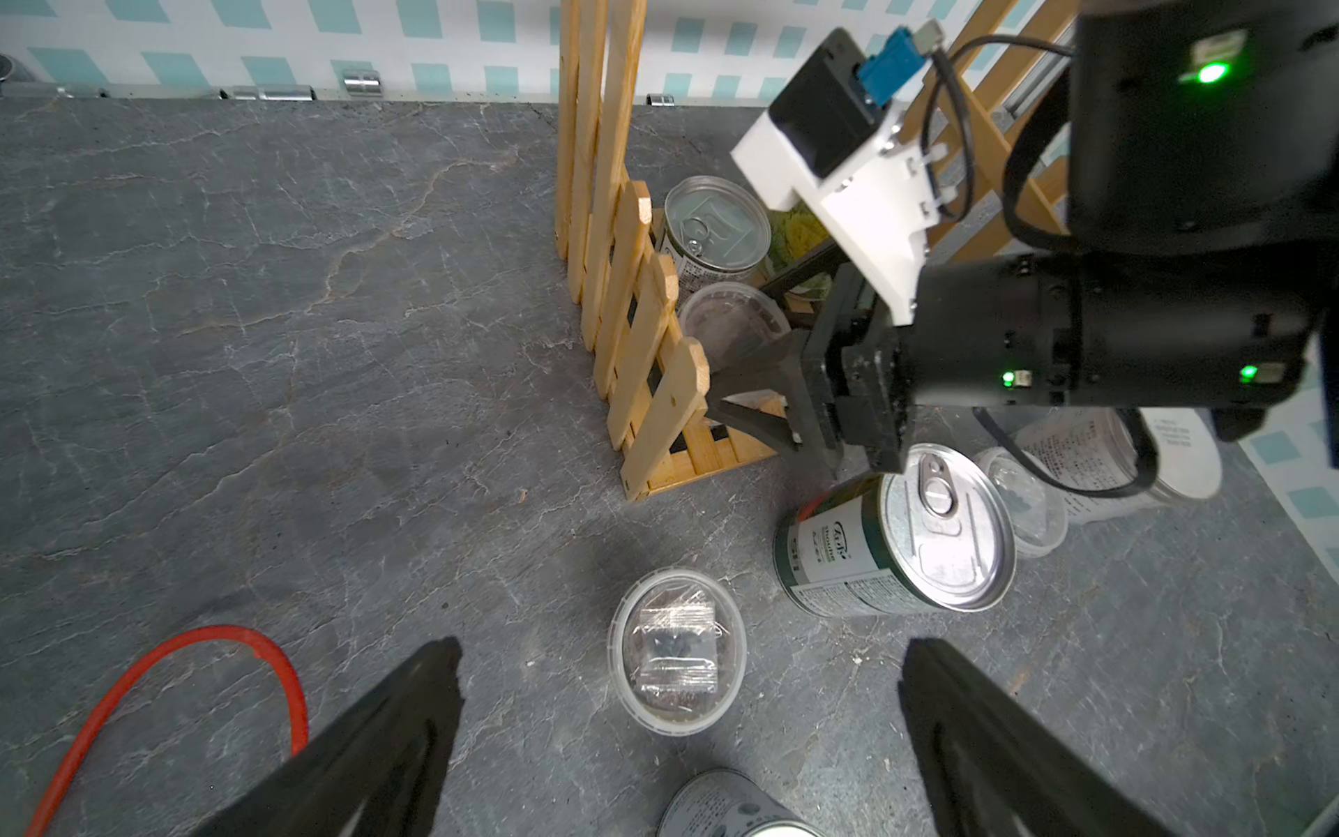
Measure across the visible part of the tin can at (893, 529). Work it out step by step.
Real size ≈ 12.8 cm
Edges: (776, 534), (1009, 525)
Size in the image = √((1009 - 776)² + (534 - 525)²) = 233 px
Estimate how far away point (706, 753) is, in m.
0.27
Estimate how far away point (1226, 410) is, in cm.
14.4
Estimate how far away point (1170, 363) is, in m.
0.14
